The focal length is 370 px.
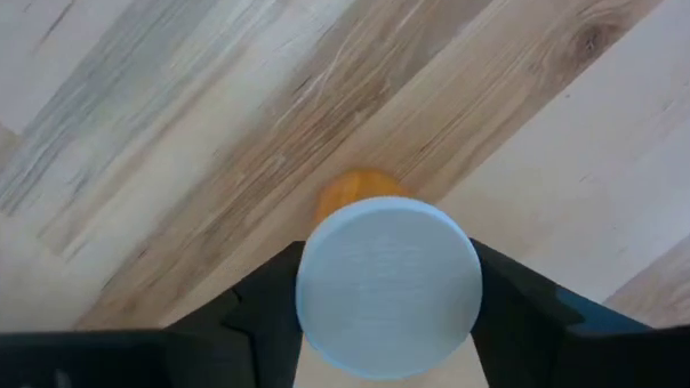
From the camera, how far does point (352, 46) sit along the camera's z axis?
13.4cm

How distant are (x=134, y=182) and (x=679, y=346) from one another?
159 millimetres

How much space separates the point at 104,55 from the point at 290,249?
0.334 feet

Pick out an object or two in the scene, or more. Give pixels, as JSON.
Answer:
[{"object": "orange bottle", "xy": [359, 193]}]

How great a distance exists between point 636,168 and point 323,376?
0.16 m

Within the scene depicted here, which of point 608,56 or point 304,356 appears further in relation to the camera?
point 304,356

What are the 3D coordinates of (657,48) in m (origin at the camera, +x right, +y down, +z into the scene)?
(0.117, -0.055, 0.137)

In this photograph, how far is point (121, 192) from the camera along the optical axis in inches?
5.66

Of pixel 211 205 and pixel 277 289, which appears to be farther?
pixel 211 205

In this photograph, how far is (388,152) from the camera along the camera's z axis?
5.66 inches

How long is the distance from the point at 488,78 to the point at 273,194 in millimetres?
93

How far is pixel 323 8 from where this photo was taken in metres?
0.13

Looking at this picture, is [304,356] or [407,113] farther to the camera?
[304,356]

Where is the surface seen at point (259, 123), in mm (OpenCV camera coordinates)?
(-32, -26, 139)

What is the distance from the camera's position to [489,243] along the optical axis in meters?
0.15

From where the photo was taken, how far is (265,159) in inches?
5.62

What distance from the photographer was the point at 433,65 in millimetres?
136

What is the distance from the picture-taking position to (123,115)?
137mm
